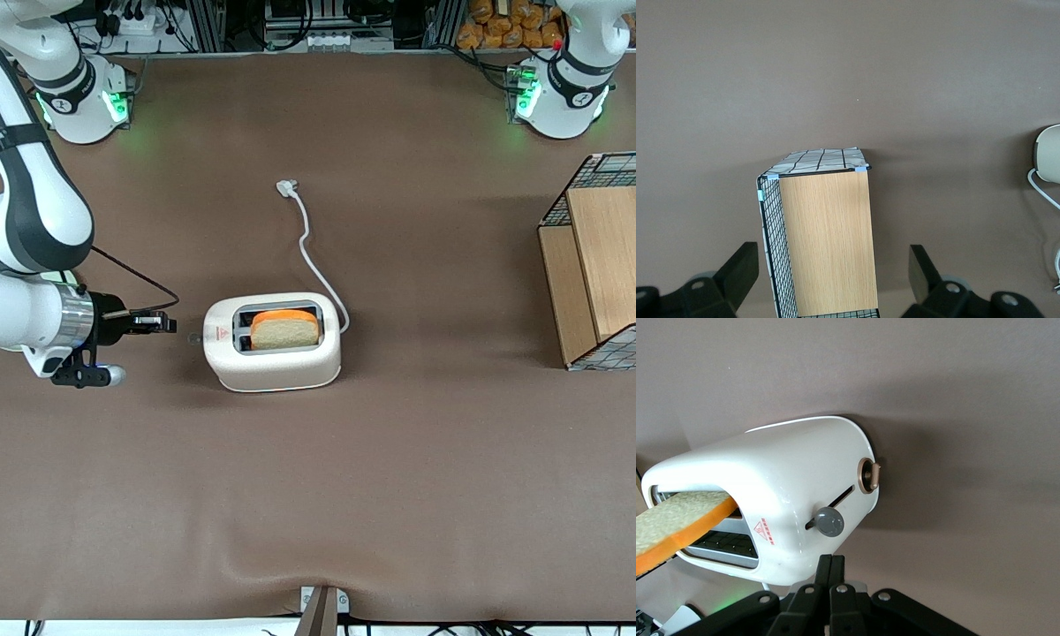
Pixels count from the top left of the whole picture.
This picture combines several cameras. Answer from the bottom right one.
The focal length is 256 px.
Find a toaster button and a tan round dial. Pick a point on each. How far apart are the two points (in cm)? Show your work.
Toaster button: at (829, 521), depth ≈ 19.1 cm
Tan round dial: at (868, 476), depth ≈ 27.7 cm
Difference across the image ≈ 4.9 cm
Depth difference = 27.7 - 19.1 = 8.6 cm
Distance = sqrt(difference across the image^2 + depth difference^2) = sqrt(4.9^2 + 8.6^2) = 9.9 cm
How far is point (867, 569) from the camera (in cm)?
39.3
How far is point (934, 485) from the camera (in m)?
0.293
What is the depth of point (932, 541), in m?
0.321
